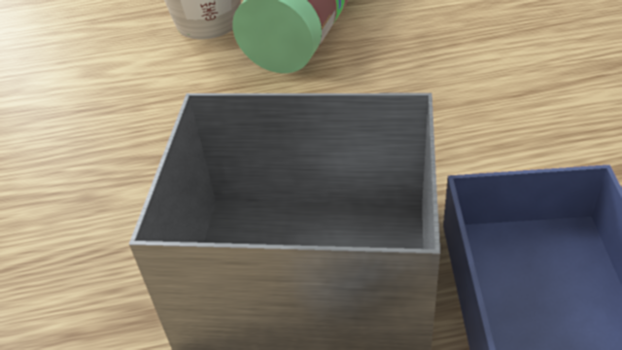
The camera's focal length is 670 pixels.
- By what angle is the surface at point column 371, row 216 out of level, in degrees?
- 0°
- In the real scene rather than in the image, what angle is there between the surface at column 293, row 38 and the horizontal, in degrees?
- 90°
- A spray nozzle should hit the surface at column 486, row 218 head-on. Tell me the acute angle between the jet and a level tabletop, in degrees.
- 1°
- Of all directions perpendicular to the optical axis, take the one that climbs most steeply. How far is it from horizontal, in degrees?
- 46°
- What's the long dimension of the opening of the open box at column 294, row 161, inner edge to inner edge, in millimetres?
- 106 mm
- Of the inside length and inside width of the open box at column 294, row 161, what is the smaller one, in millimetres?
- 86 mm
